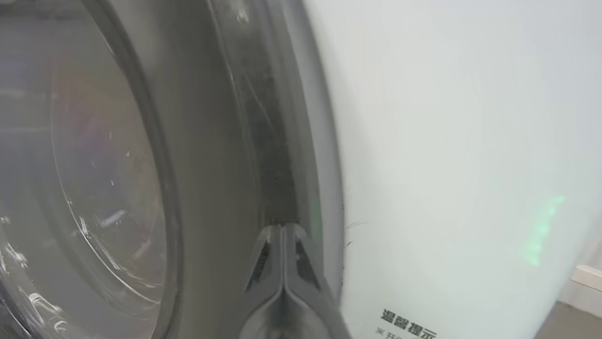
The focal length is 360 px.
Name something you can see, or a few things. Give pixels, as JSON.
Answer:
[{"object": "machine", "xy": [461, 97]}]

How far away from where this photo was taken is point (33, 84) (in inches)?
8.95

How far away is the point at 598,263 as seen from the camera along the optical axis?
788 mm

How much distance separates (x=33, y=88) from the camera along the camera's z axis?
9.00 inches

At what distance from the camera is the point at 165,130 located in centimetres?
11.8
